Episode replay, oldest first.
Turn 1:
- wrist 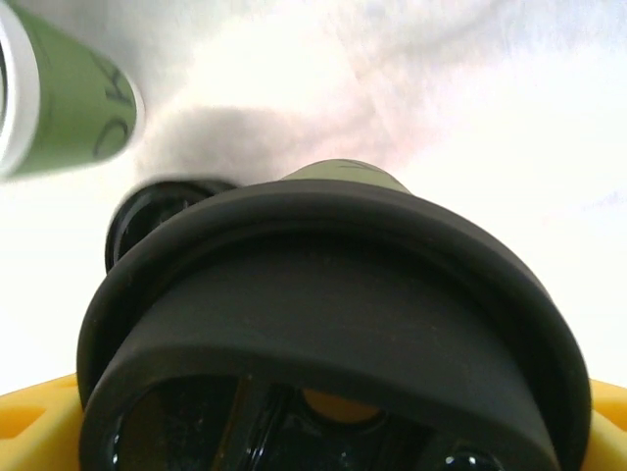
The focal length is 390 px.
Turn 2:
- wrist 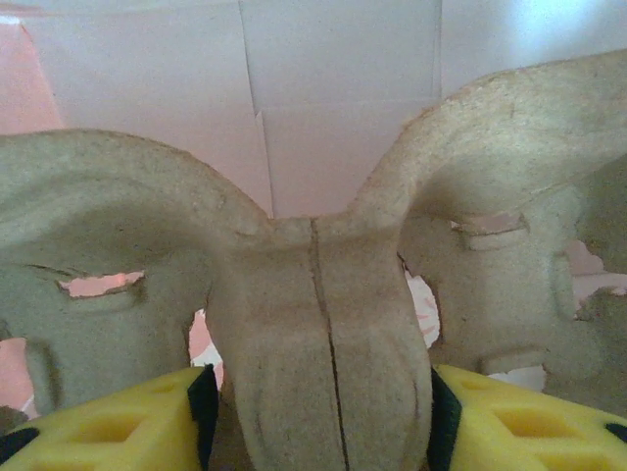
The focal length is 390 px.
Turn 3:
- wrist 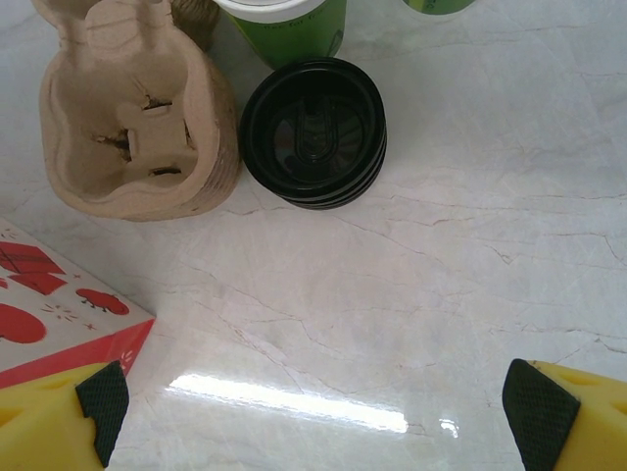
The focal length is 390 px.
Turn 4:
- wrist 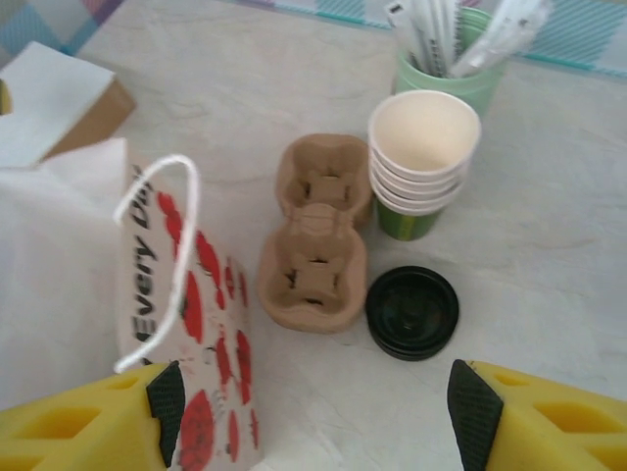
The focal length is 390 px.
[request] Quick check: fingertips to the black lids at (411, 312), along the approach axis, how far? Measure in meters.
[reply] Approx. 0.247 m.
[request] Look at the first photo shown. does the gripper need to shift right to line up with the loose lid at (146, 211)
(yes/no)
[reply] No.
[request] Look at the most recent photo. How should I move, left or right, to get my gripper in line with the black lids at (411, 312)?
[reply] Right.
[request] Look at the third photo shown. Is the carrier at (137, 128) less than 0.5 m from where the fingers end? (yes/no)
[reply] Yes.
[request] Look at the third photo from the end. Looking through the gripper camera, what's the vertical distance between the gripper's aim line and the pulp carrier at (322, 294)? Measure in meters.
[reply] Up by 0.034 m.
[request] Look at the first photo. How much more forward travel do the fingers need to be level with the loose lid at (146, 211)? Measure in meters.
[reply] Approx. 0.120 m.
